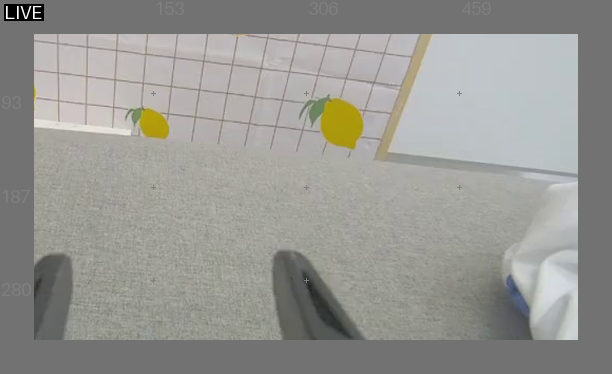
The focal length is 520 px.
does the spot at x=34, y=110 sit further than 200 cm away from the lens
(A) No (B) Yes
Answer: (A)
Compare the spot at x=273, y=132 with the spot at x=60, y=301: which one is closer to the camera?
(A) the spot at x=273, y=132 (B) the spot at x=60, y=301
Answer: (B)
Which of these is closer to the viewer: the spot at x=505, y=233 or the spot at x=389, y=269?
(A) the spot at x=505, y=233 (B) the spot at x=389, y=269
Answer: (B)
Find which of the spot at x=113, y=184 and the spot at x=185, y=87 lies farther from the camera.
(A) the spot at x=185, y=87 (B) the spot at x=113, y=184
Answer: (A)
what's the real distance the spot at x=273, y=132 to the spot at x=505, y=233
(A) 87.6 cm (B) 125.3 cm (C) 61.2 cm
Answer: (C)
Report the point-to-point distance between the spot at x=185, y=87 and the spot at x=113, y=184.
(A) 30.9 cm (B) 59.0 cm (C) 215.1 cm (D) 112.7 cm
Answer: (B)
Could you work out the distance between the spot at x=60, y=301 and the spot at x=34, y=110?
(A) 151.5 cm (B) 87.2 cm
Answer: (B)
